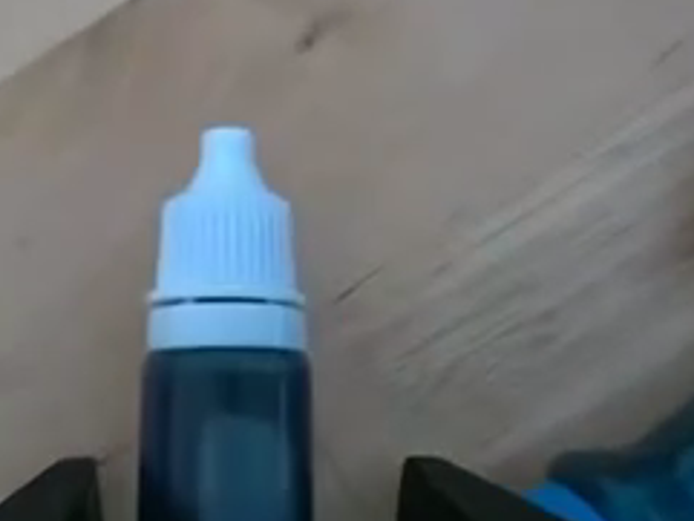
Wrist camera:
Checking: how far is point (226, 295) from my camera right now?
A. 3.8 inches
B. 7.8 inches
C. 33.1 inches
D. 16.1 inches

A.

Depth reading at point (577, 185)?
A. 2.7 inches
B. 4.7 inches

B.

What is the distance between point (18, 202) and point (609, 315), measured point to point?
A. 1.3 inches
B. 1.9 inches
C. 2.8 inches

C.

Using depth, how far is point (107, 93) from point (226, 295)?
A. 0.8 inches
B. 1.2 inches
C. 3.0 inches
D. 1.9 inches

B.

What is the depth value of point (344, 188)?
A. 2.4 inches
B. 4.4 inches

B.

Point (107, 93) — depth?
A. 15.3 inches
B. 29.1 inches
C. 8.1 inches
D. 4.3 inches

D.

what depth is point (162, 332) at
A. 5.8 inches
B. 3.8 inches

B.

